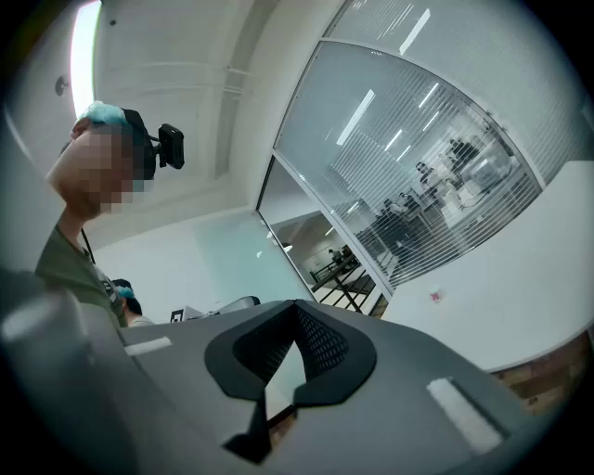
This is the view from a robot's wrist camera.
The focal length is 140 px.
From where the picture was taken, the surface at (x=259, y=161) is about 1.49 meters away.
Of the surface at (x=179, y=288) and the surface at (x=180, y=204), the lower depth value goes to the surface at (x=179, y=288).
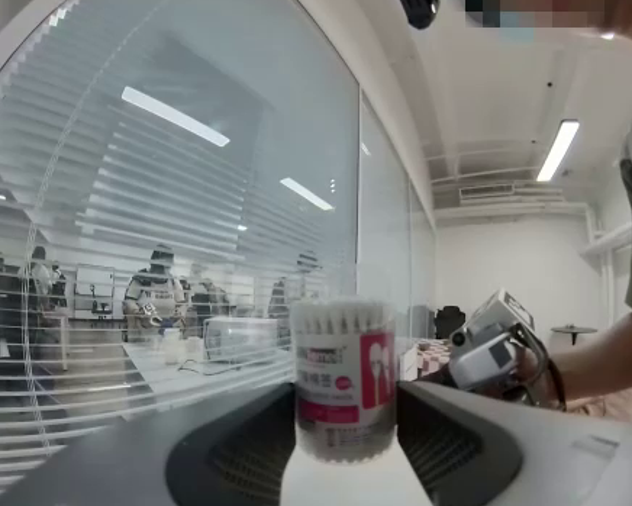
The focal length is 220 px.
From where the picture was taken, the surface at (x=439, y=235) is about 3.38 meters away.
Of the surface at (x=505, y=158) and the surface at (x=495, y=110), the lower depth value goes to the surface at (x=495, y=110).
